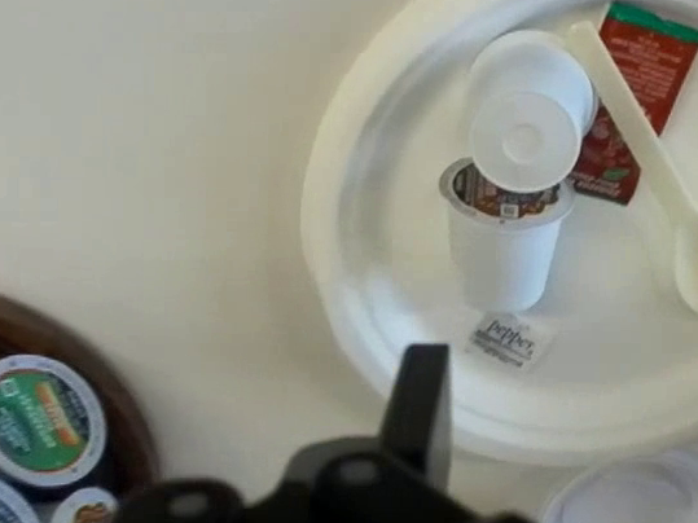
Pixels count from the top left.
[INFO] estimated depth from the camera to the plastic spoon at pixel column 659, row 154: 35 centimetres
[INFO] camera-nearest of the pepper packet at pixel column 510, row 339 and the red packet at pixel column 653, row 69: the red packet
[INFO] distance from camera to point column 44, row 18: 35 centimetres
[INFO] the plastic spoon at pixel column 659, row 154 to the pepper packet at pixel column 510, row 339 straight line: 10 centimetres
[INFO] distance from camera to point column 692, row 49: 33 centimetres
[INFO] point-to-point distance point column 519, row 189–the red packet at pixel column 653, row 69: 7 centimetres
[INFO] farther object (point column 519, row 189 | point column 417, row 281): point column 417, row 281
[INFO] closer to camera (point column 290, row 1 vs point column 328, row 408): point column 290, row 1
